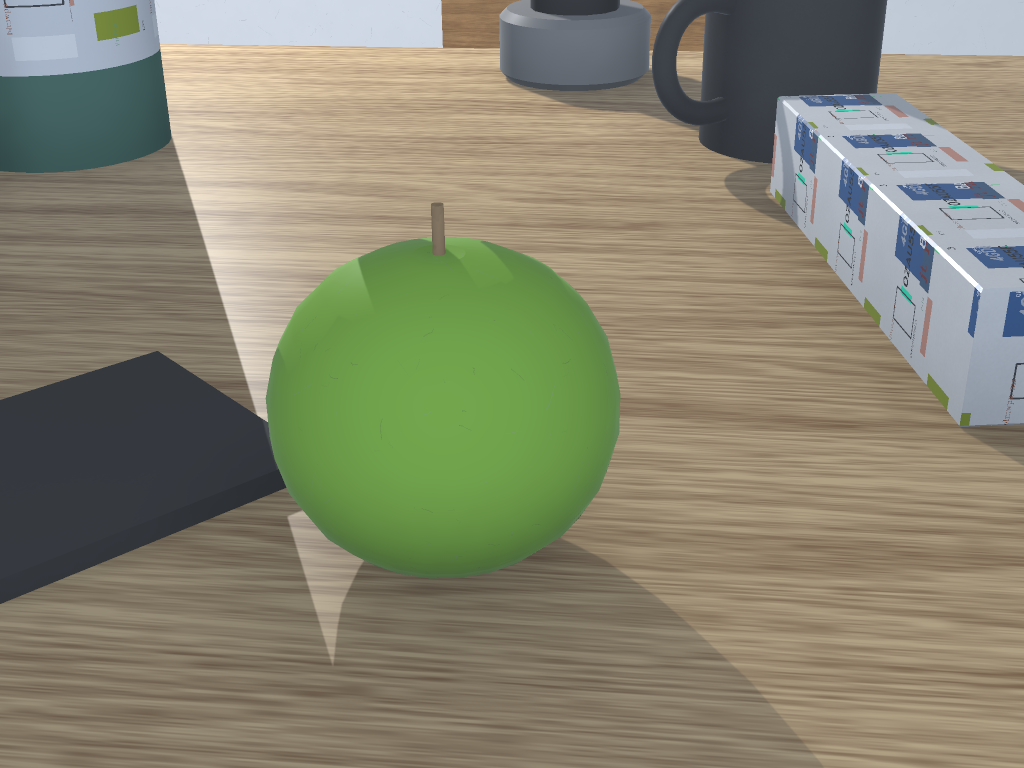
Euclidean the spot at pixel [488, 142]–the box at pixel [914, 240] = 25.7 centimeters
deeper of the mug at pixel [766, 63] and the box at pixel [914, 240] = the mug
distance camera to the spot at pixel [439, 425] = 23.6 centimeters
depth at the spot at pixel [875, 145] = 42.8 centimeters
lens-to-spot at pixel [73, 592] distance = 27.2 centimeters
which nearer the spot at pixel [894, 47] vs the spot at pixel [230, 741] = the spot at pixel [230, 741]
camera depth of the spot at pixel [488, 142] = 57.4 centimeters
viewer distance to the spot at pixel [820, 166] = 43.9 centimeters
